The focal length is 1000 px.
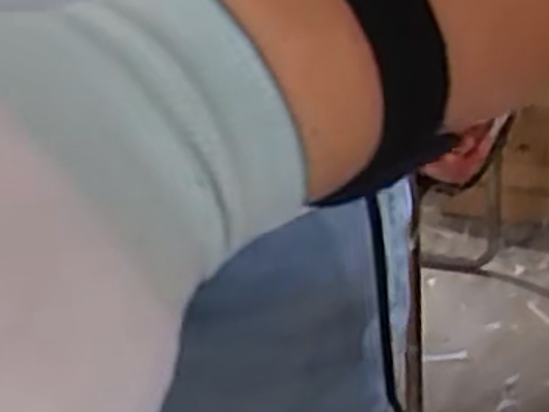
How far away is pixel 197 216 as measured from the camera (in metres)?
0.20

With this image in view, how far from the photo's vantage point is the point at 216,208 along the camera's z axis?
0.681 ft

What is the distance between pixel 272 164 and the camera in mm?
216

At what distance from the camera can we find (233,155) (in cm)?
20.9

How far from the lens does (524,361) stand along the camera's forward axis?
1641 millimetres

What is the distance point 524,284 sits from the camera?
71.62 inches
